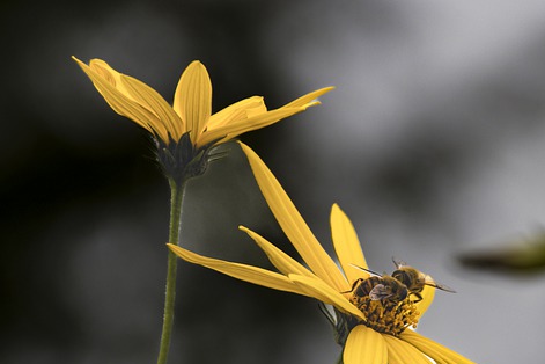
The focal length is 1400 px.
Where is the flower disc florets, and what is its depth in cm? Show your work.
Pixel: (388, 313)
Edges: (351, 301), (418, 320)
Span in the image = √((418 - 351)² + (320 - 301)²) = 70 px
True span ≈ 1.2 cm
Depth = focal length × true span / span in the image = 1400 × 1.2 / 70 = 24.0 cm
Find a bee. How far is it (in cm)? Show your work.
Pixel: (396, 284)
Edges: (352, 288), (454, 291)
Span in the image = √((454 - 352)² + (291 - 288)²) = 102 px
True span ≈ 1.7 cm
Depth = focal length × true span / span in the image = 1400 × 1.7 / 102 = 23.3 cm
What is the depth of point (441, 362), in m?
0.218
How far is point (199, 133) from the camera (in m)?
0.222
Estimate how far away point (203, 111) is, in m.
0.220
